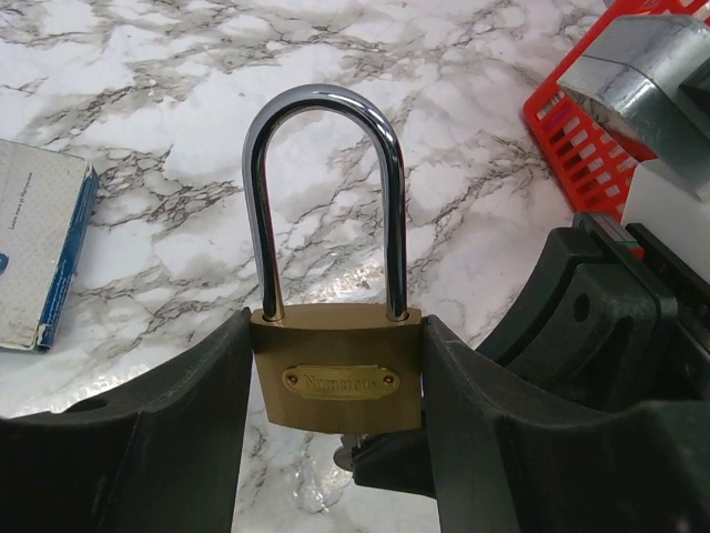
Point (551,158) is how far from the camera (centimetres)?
Roughly 43cm from the viewpoint.

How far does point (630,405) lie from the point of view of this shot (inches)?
Roughly 5in.

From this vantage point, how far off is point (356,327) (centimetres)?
Close to 13cm.

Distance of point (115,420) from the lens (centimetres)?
Depth: 6cm.

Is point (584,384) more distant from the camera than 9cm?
yep

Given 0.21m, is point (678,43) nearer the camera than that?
yep

